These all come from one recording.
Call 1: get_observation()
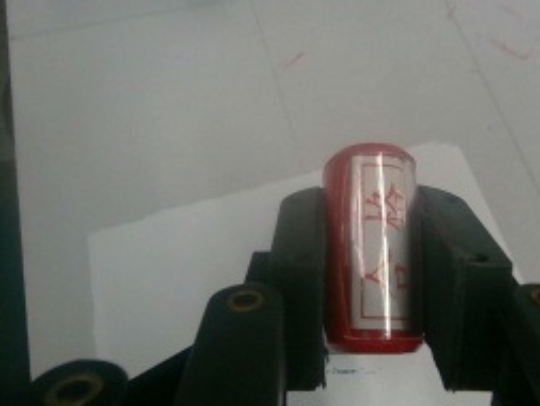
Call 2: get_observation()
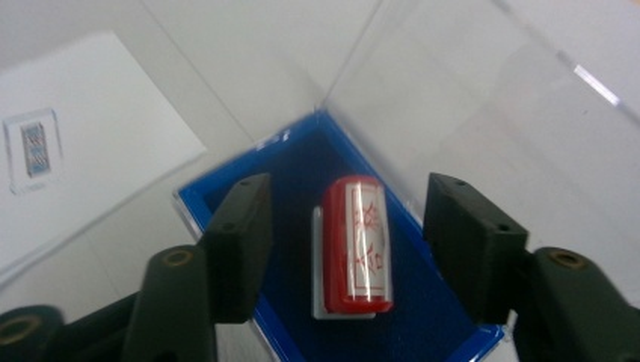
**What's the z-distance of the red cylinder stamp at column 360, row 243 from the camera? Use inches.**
4.6

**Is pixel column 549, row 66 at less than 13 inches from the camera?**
yep

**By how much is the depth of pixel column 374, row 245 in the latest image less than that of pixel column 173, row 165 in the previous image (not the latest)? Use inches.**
3.0

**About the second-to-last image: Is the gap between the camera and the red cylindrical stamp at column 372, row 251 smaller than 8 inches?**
yep

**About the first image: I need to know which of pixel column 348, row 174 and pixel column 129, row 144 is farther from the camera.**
pixel column 129, row 144

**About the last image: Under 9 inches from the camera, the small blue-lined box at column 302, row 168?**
yep

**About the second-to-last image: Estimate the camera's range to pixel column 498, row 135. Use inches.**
7.4

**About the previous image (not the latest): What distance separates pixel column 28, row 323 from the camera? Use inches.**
6.6

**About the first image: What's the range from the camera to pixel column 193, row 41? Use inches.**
8.3

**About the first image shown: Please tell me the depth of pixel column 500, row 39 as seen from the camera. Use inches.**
8.1

